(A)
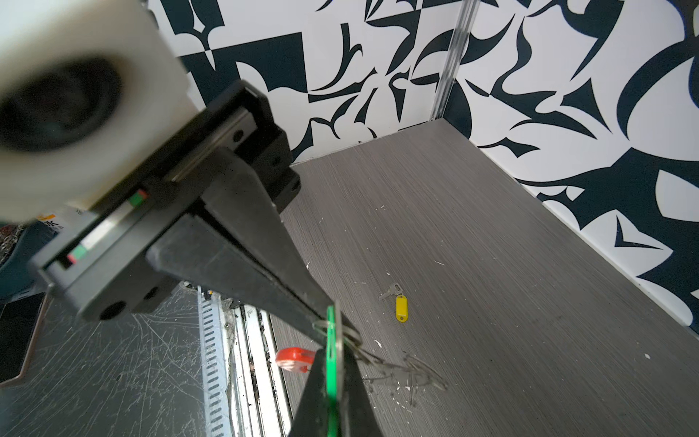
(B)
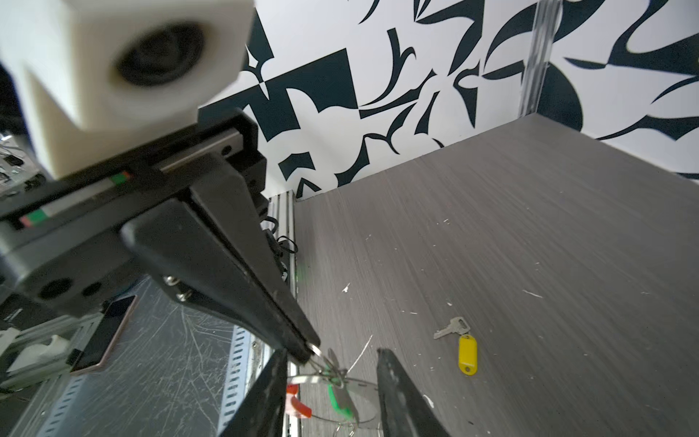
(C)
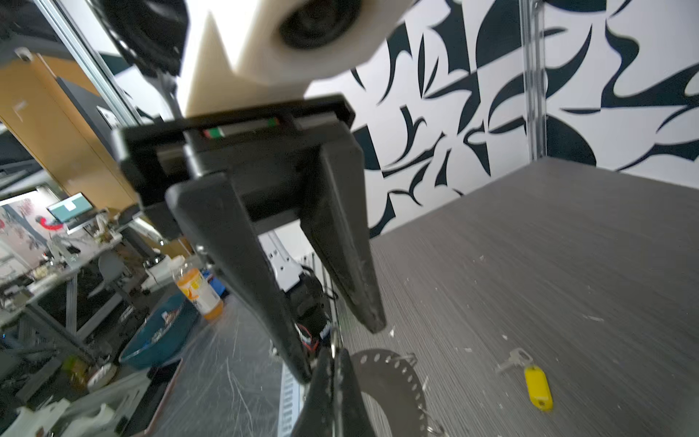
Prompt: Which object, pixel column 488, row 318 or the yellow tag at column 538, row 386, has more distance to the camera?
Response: pixel column 488, row 318

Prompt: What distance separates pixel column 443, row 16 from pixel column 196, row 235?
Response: approximately 79.9cm

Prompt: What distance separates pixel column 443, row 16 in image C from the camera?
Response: approximately 62.3cm

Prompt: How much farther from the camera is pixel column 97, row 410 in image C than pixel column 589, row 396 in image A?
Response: 21.3cm

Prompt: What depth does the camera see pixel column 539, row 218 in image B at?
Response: approximately 44.9cm

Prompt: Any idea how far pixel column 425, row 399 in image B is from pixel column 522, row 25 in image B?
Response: approximately 80.5cm

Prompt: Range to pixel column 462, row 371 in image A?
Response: approximately 42.1cm

